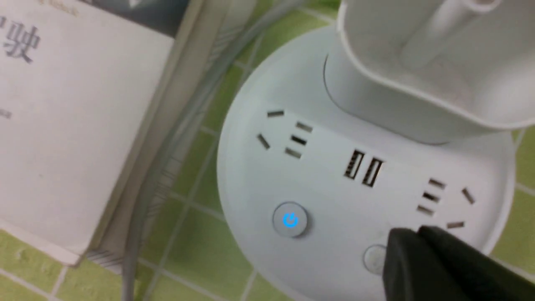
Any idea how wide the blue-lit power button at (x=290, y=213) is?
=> 1.5 cm
